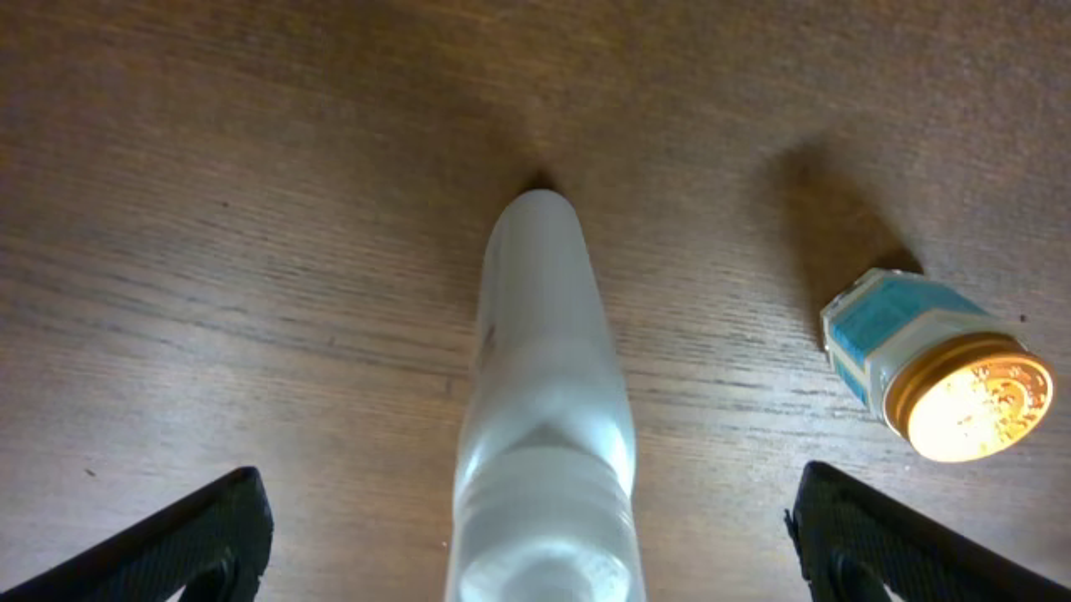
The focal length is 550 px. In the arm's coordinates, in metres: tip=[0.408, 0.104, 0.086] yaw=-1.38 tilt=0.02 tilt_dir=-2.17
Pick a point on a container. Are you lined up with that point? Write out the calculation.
Container: pixel (934, 365)
Where the gripper would land: (528, 269)
Gap right in the picture: about 0.110 m
Gap up in the picture: about -0.007 m
Picture right, in the arm's axes = (cos(yaw), sin(yaw)) = (cos(-1.38), sin(-1.38)) = (0.190, -0.982)
Picture up, in the arm's axes = (-sin(yaw), cos(yaw)) = (0.982, 0.190)
Move = gap right * picture right + gap up * picture up = 0.110 * (0.190, -0.982) + (-0.007) * (0.982, 0.190) = (0.014, -0.109) m
Goal = tip + move = (0.408, 0.104) + (0.014, -0.109) = (0.422, -0.005) m
Distance to move = sqrt(0.014^2 + (-0.109)^2) = 0.110 m
Lined up (within 0.02 m)? 0.110 >= 0.02, so no
